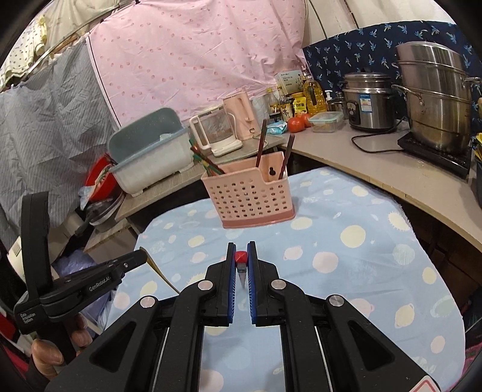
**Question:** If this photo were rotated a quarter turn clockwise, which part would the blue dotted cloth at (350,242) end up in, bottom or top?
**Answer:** Bottom.

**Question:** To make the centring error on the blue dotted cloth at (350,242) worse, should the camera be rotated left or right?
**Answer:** Left.

